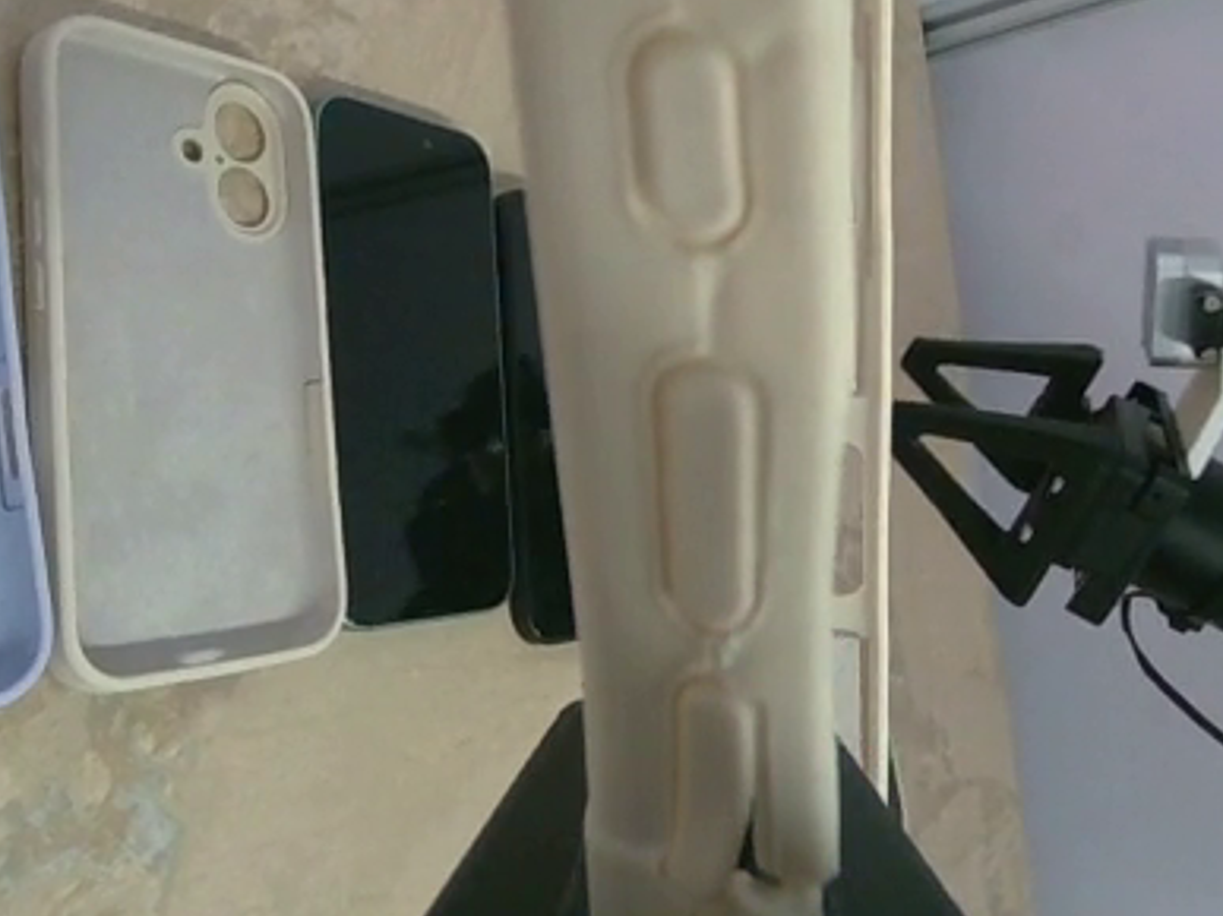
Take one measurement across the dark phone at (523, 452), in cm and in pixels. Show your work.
True span: about 13.8 cm
Edge pixels: (496, 205), (545, 642)
Span in the image = sqrt((545 - 496)^2 + (642 - 205)^2) = 440 px
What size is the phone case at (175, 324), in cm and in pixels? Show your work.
True span: about 15.1 cm
Edge pixels: (154, 37), (201, 676)
Span in the image = sqrt((201 - 154)^2 + (676 - 37)^2) = 641 px
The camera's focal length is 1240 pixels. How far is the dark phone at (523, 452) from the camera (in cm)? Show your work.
Depth = focal length * true span / span in the image = 1240 * 13.8 / 440 = 38.9 cm
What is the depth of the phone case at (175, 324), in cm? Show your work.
Depth = focal length * true span / span in the image = 1240 * 15.1 / 641 = 29.2 cm
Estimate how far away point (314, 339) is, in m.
0.321
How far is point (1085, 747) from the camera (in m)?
0.777
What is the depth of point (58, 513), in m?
0.252
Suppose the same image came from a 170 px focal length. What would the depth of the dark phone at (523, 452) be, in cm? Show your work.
Depth = focal length * true span / span in the image = 170 * 13.8 / 440 = 5.3 cm
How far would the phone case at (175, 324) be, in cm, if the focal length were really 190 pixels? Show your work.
Depth = focal length * true span / span in the image = 190 * 15.1 / 641 = 4.5 cm
